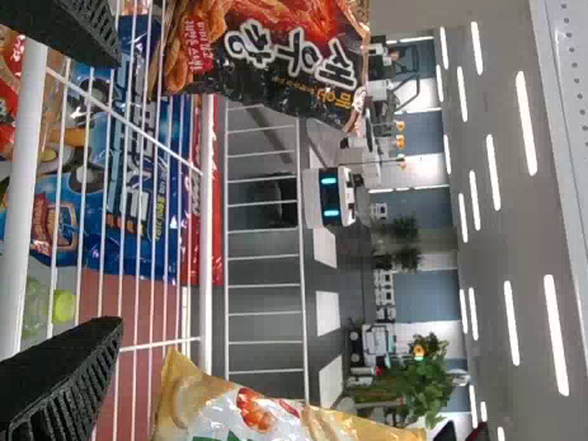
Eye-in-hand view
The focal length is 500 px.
* **pixel (x=164, y=388) depth estimate:** 40 centimetres.
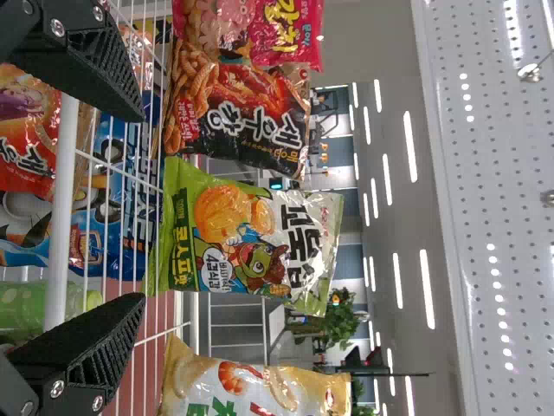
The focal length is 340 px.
* **pixel (x=137, y=55) depth estimate:** 56 centimetres.
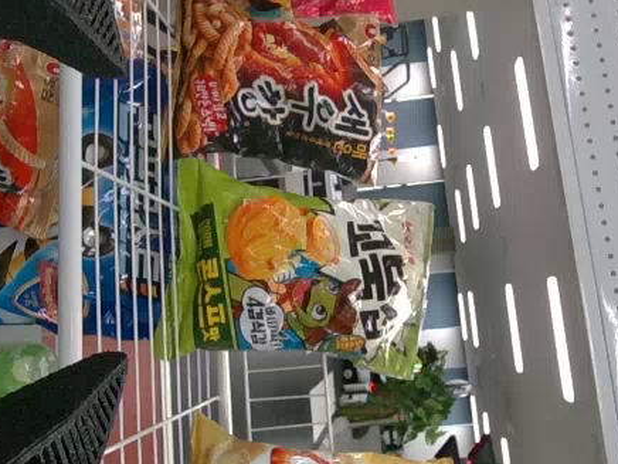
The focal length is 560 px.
* **pixel (x=254, y=77) depth estimate:** 49 centimetres.
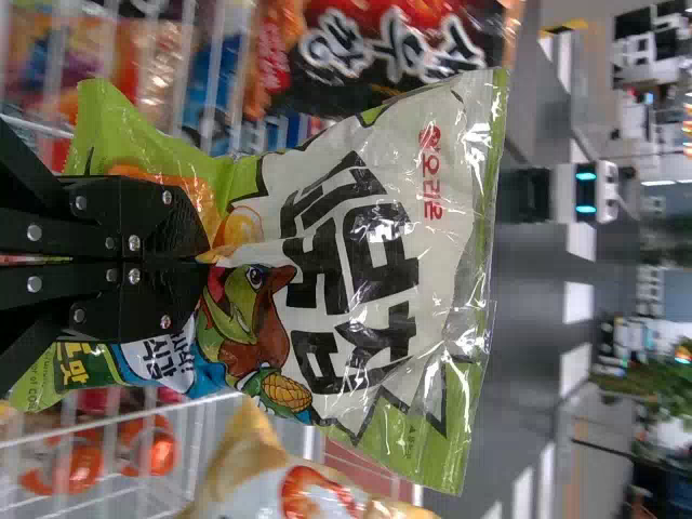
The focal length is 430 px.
* **pixel (x=32, y=198) depth estimate:** 10 centimetres.
